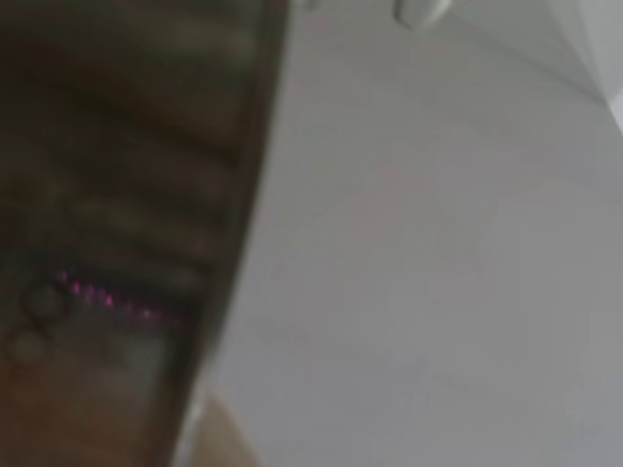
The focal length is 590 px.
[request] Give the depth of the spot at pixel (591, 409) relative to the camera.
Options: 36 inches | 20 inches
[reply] 20 inches
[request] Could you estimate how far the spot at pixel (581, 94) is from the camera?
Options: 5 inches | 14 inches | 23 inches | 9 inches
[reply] 23 inches
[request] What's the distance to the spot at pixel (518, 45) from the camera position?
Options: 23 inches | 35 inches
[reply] 23 inches
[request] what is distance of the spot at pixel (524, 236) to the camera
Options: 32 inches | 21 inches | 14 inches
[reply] 21 inches
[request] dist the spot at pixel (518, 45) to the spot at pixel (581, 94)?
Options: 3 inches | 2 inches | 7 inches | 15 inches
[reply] 3 inches
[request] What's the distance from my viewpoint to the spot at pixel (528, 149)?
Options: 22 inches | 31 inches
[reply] 22 inches
